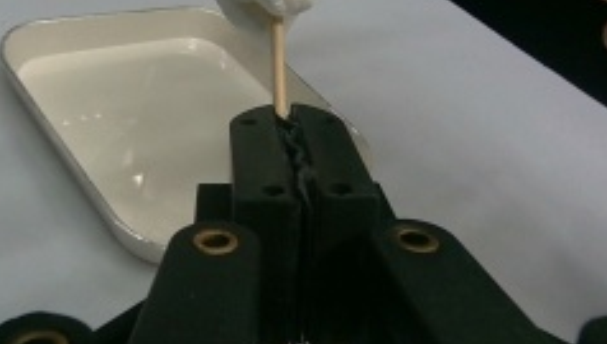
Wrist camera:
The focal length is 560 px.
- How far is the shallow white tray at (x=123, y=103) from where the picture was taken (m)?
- approx. 0.265 meters
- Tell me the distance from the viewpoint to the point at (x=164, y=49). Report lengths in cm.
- approx. 31.2 centimeters
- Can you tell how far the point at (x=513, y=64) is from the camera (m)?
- approx. 0.511 meters
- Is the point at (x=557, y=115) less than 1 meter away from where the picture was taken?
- yes
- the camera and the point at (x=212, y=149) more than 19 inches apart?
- no
